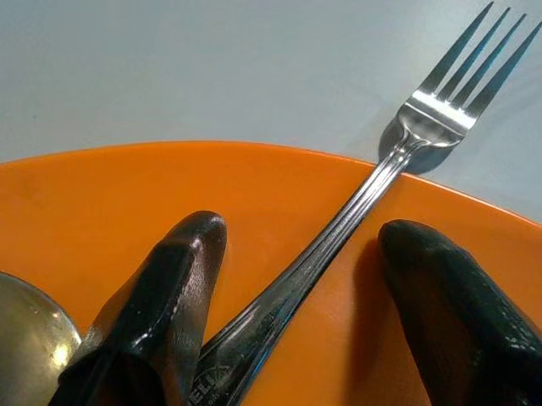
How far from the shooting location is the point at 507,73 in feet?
0.414

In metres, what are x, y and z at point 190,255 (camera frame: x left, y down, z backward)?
(0.017, 0.011, -0.072)

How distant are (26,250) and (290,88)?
11.0 centimetres

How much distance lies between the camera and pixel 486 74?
0.424 ft

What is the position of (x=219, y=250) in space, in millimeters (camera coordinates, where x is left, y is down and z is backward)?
(15, 13, -96)

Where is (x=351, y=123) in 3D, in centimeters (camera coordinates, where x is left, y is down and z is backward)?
(-3.0, -3.2, -13.3)

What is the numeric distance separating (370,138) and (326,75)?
1.46 inches

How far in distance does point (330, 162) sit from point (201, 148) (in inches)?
1.77

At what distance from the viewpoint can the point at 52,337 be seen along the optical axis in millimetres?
84

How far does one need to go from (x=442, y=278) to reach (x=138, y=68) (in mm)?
143

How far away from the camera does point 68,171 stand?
117mm

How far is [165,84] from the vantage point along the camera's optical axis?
144 millimetres

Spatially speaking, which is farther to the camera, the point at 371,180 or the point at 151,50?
the point at 151,50

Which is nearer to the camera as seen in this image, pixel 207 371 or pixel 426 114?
pixel 207 371

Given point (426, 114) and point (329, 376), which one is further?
point (426, 114)

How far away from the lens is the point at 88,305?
0.318ft

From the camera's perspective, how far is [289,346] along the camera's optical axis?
0.092m

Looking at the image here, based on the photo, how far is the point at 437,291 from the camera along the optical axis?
0.228 feet

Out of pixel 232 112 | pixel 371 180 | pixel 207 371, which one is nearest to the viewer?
pixel 207 371

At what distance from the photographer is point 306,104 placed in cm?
13.9

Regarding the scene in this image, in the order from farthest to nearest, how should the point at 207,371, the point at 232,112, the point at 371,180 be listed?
the point at 232,112 > the point at 371,180 > the point at 207,371

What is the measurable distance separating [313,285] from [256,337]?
0.83 inches
